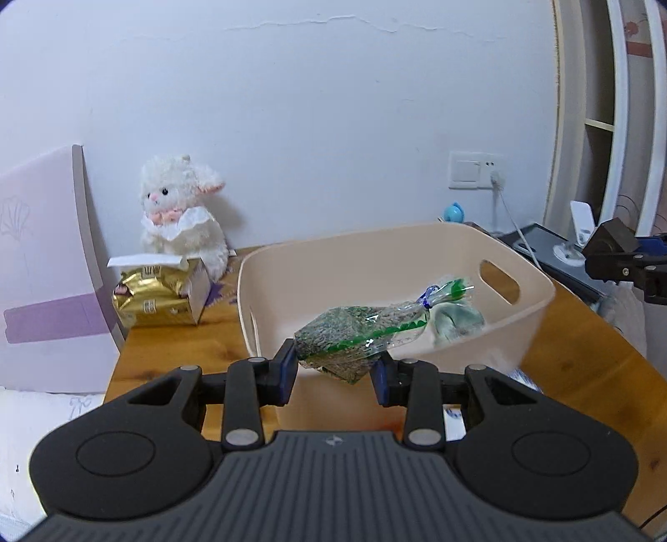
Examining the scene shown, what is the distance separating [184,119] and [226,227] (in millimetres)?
229

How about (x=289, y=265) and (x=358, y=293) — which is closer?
(x=289, y=265)

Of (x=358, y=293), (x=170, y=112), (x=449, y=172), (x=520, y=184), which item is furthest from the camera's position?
(x=520, y=184)

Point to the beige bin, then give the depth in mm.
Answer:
(538, 309), 222 mm

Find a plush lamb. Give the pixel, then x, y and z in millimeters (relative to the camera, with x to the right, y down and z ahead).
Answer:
[179,217], at (-243, -87, 444)

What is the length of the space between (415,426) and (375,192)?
0.599 m

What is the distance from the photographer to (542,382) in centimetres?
28.2

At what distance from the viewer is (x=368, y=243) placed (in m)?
0.372

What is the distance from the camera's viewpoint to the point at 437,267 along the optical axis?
41.2 centimetres

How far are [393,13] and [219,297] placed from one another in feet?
2.027

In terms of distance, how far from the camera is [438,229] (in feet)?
1.278

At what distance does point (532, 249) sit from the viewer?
637mm

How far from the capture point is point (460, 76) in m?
0.533

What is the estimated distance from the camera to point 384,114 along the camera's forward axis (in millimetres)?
548

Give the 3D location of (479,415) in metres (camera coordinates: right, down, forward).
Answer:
(0.038, 0.038, 0.070)

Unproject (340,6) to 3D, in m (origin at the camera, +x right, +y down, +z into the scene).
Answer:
(0.011, -0.493, 0.420)

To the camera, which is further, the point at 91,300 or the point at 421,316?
the point at 91,300

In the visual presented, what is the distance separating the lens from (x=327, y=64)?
477 millimetres

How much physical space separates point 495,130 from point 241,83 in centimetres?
56.5
